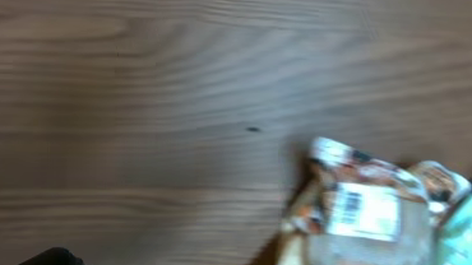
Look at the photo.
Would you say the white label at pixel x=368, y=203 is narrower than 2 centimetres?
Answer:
no
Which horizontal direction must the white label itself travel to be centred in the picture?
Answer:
left
